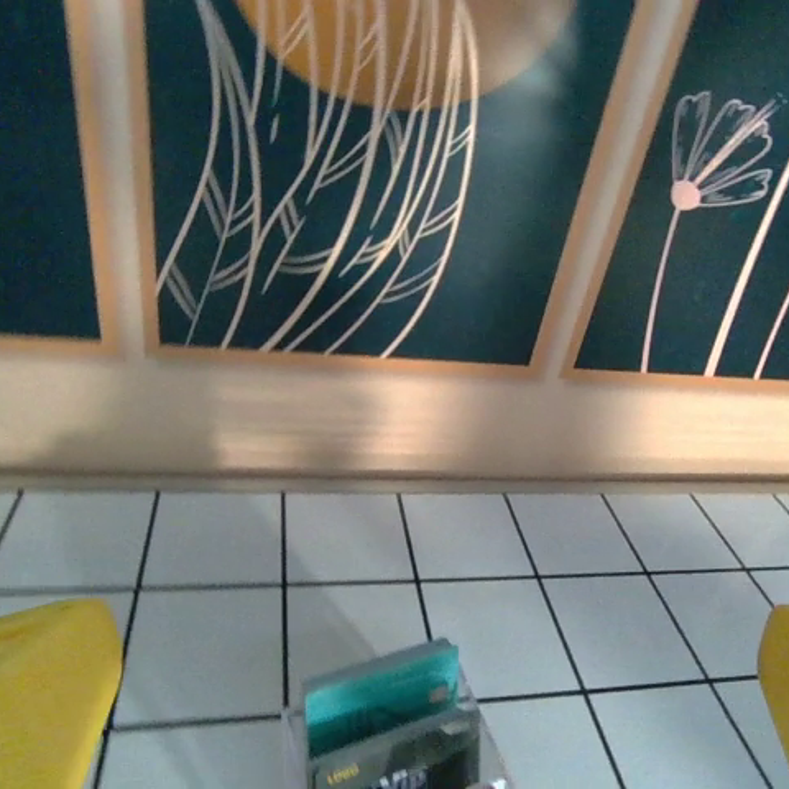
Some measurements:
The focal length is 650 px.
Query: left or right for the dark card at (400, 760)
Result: Pretty sure it's left.
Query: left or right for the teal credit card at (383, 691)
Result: Pretty sure it's left.
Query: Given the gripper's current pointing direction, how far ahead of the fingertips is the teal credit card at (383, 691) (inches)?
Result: Close to 6.7 in.
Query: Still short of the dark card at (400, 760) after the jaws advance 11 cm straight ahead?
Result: Yes.
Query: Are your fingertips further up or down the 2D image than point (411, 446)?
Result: The fingertips are further down in the 2D image.
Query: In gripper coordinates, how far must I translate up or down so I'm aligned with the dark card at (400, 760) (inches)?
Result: Move 9.3 in down.
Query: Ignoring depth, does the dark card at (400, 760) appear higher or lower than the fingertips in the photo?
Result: In the photo, the dark card at (400, 760) appears lower than the fingertips.
